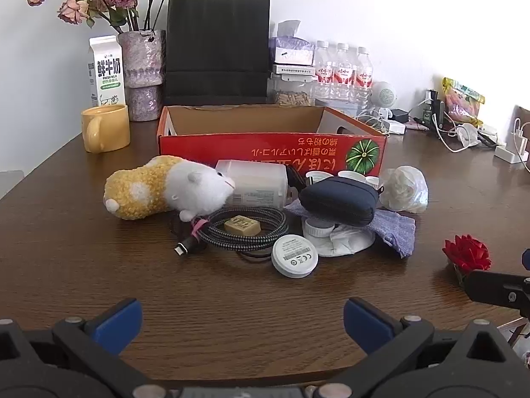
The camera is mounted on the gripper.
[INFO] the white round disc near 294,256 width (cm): 4
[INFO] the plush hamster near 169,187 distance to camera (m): 0.31
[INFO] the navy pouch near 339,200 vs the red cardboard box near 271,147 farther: red cardboard box
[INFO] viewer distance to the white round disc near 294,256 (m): 0.27
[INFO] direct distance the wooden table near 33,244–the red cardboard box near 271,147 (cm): 31
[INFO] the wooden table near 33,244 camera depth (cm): 29
